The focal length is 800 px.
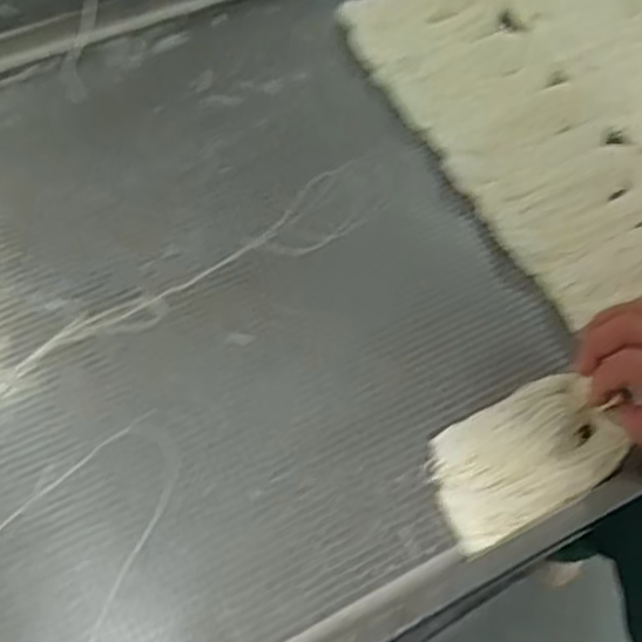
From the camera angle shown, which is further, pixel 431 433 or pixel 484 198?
pixel 484 198

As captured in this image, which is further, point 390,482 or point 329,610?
point 390,482

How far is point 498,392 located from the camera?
0.557 meters

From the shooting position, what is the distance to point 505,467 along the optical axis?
511 millimetres

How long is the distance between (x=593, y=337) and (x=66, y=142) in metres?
0.445

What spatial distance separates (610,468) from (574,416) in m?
0.044

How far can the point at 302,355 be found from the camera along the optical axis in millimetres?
575

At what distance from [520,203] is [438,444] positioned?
0.223m

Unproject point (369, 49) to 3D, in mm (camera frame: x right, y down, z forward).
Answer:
(44, -242, 734)

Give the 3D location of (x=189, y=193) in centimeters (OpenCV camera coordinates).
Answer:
(-10.5, -10.2, 65.7)

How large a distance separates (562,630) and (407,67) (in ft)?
2.629

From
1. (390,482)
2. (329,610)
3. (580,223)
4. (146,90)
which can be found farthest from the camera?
(146,90)

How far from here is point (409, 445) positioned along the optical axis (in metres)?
0.539

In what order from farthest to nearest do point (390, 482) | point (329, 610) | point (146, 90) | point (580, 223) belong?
point (146, 90), point (580, 223), point (390, 482), point (329, 610)

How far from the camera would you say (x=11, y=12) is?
0.772m

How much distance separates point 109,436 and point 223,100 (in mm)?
327

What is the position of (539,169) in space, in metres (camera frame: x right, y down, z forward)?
(0.179, -0.124, 0.655)

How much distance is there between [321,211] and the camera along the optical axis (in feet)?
2.096

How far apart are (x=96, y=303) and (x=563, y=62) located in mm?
465

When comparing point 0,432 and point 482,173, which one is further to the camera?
point 482,173

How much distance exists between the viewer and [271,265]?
609mm

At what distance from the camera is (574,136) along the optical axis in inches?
26.67

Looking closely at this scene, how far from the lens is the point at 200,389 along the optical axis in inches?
21.85
